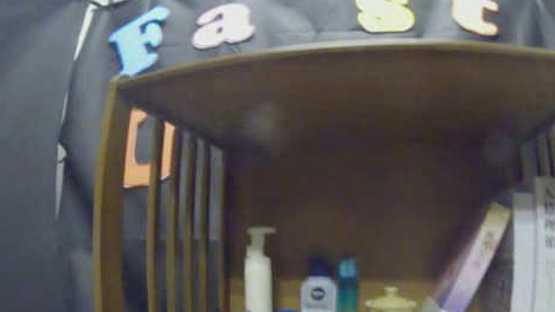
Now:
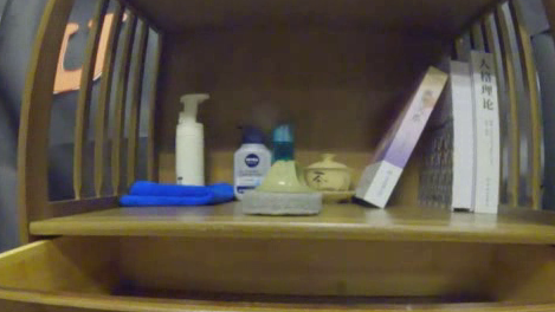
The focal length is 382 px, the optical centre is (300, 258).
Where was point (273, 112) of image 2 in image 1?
[340, 239]
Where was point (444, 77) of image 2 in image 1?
[507, 214]
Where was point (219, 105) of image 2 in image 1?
[285, 223]
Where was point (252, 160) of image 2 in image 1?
[318, 293]
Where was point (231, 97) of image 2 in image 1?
[297, 213]
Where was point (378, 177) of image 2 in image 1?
out of view
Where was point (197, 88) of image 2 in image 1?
[262, 218]
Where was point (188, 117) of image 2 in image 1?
[256, 251]
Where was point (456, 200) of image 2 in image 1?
out of view
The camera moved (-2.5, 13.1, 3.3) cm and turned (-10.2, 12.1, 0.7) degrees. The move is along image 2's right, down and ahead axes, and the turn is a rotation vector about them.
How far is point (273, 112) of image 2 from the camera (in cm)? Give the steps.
In image 1: (340, 239)
Lens distortion: too large to triangulate
Depth ≈ 60.5 cm
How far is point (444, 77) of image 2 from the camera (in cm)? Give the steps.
In image 1: (507, 214)
Lens distortion: too large to triangulate
Depth ≈ 43.7 cm
